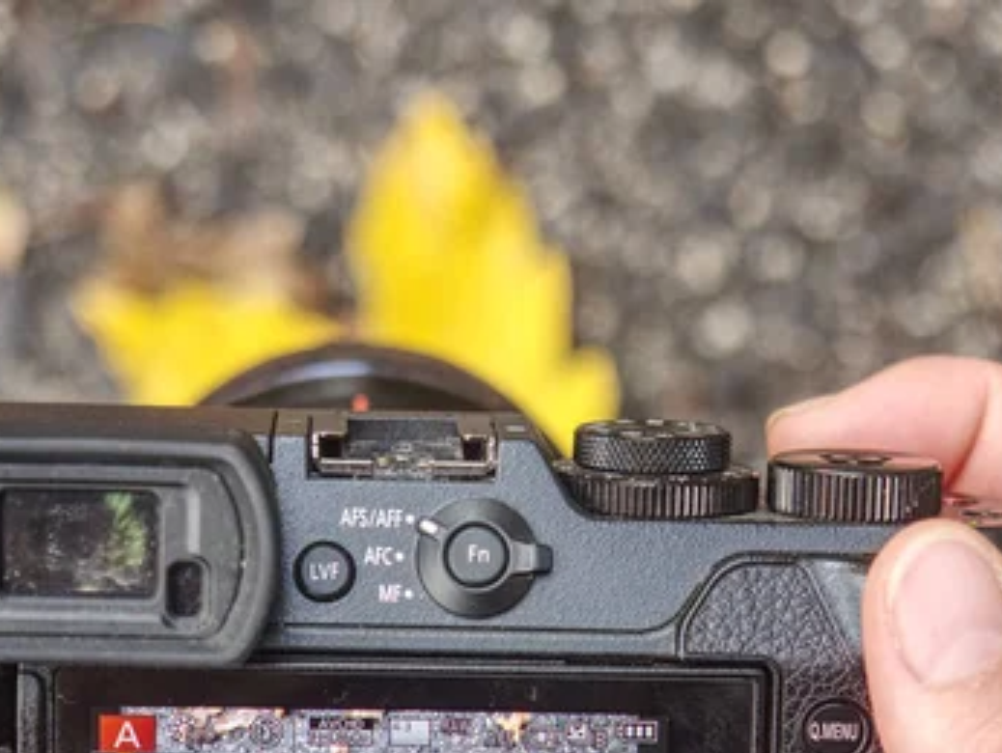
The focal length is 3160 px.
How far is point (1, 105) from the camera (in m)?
0.509
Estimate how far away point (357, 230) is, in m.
0.509
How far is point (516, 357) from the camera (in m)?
0.499
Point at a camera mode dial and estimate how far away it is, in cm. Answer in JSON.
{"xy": [658, 470], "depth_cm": 36.0}
